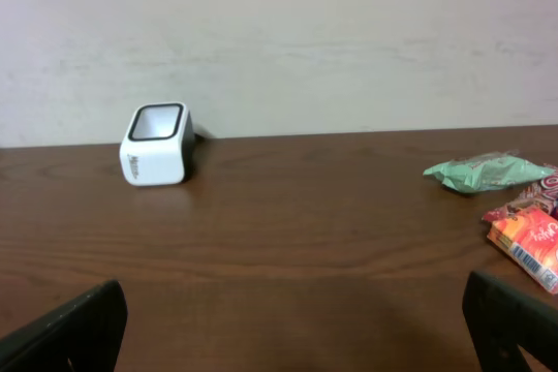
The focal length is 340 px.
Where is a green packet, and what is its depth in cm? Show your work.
Pixel: (492, 171)
Edge pixels: (487, 154), (491, 189)
Apparent size = sqrt((491 - 487)**2 + (189 - 154)**2) = 35 px
Real size ~ 4.4 cm
Depth = focal length * real size / apparent size = 340 * 4.4 / 35 = 42.7 cm
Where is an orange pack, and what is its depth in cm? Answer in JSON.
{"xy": [556, 256], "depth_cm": 28.9}
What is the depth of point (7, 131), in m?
0.636
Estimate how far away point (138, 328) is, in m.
0.285
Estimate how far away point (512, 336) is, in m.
0.077
